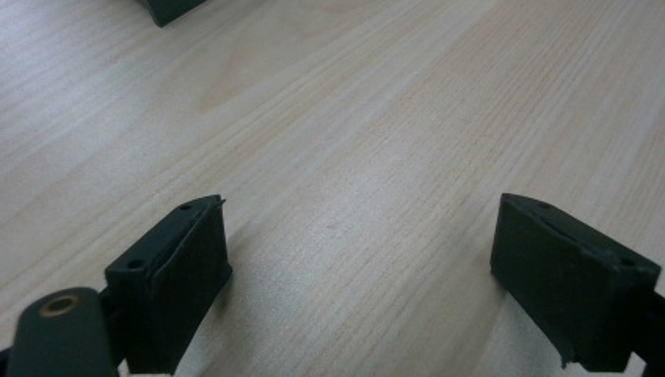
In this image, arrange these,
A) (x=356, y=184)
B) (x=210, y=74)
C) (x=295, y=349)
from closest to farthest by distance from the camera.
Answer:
(x=295, y=349), (x=356, y=184), (x=210, y=74)

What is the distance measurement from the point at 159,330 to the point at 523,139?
0.131 metres

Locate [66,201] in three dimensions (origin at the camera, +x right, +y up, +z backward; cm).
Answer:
(-9.0, -0.4, -11.4)

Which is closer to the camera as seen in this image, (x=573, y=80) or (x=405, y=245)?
(x=405, y=245)

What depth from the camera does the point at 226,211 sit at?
0.113 m

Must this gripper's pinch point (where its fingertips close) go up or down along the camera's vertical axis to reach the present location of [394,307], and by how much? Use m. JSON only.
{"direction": "down", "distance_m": 0.027}

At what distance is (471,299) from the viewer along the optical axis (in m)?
0.100

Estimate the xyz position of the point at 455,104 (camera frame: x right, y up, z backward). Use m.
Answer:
(0.049, 0.034, -0.136)

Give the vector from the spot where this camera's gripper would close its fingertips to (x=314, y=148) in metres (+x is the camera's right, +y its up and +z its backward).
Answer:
(-0.016, 0.022, -0.012)

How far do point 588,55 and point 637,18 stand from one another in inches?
1.64

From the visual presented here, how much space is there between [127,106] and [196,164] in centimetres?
4.3

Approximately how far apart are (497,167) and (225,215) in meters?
0.097

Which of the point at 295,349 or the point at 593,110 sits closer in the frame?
the point at 295,349

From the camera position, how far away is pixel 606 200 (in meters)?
0.116

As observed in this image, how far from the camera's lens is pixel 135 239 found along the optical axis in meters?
0.107

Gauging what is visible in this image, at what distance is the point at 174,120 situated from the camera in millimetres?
131

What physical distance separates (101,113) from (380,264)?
0.121m

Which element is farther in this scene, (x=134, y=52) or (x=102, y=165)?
(x=134, y=52)

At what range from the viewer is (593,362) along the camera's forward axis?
6.2 centimetres

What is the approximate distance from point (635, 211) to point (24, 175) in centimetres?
21.1

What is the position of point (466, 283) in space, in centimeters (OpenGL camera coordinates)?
(4.0, -2.8, -10.2)

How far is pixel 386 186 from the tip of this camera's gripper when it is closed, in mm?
13

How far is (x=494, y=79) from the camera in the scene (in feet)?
0.471

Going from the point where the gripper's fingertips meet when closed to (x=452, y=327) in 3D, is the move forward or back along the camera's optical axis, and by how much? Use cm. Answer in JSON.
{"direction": "back", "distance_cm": 1.8}

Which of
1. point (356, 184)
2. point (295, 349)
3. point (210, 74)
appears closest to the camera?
point (295, 349)

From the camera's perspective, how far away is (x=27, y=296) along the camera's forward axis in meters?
0.099

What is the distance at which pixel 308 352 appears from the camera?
0.092 m
